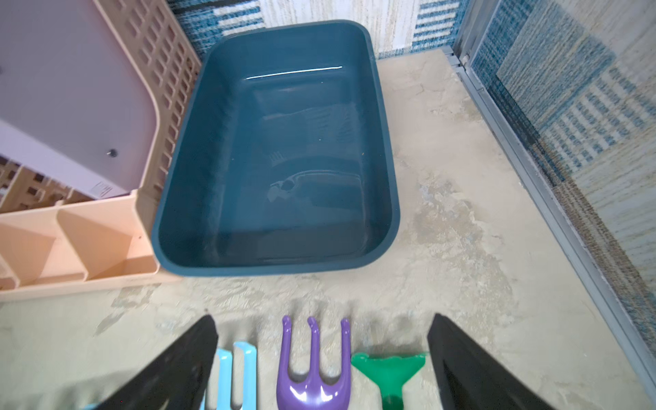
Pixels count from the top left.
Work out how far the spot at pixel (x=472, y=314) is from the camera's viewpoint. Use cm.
24.0 centimeters, roughly.
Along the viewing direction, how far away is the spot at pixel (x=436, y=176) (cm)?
Somewhere near 30.9 centimeters.
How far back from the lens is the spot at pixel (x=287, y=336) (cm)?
About 24.7 centimeters.
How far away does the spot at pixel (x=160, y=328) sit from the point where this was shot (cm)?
I'd say 26.6 centimeters.
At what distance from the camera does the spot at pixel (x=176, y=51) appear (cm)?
Its depth is about 32.0 centimeters.
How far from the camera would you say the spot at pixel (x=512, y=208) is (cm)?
The depth is 28.1 centimeters.
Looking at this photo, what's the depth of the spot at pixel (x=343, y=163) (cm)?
About 33.0 centimeters from the camera.
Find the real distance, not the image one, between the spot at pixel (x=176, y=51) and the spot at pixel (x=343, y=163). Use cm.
Somewhere around 27.5 centimeters.
